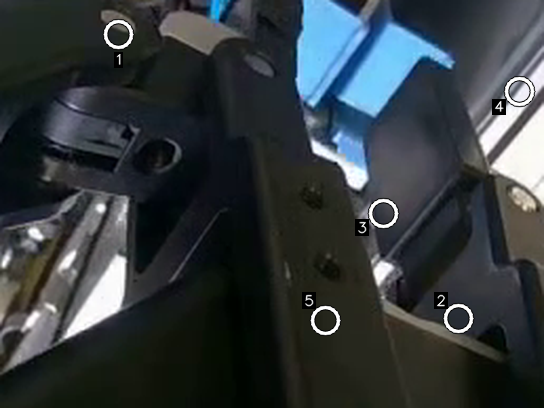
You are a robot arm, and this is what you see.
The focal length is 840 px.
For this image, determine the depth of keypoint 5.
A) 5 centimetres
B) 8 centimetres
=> B
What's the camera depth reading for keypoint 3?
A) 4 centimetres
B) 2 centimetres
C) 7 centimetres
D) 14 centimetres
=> D
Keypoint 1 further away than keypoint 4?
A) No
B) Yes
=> A
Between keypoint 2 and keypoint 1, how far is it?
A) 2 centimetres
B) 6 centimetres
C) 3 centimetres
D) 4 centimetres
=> B
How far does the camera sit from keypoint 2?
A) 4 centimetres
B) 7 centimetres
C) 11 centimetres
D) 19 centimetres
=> C
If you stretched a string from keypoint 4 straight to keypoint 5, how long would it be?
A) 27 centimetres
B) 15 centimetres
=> B
